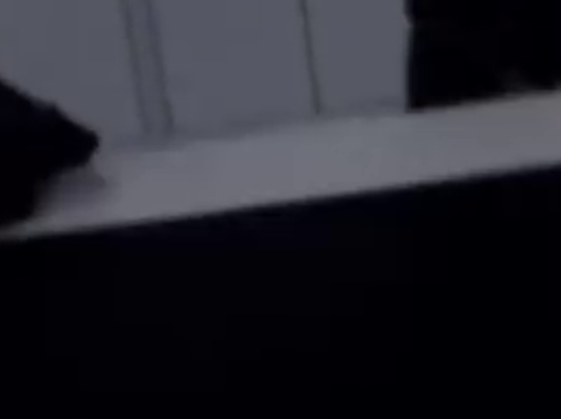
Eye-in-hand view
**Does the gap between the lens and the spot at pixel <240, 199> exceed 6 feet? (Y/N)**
N

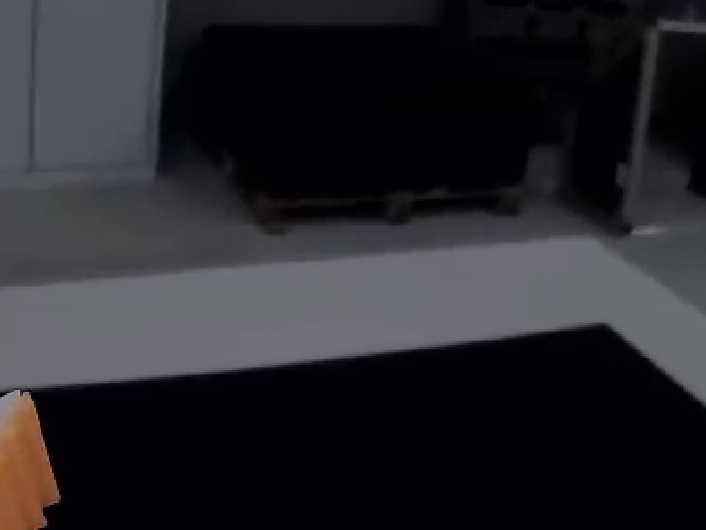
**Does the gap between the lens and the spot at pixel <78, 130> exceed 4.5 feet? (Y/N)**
Y

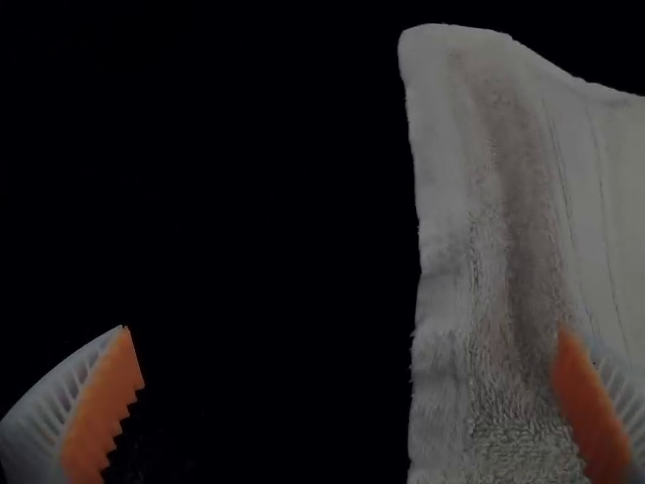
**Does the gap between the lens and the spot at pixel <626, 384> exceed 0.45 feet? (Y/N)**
N

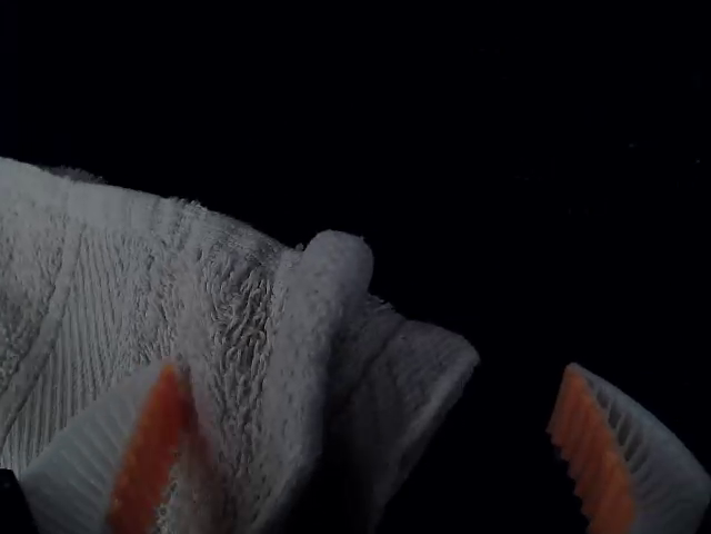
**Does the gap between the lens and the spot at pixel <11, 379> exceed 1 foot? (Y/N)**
N

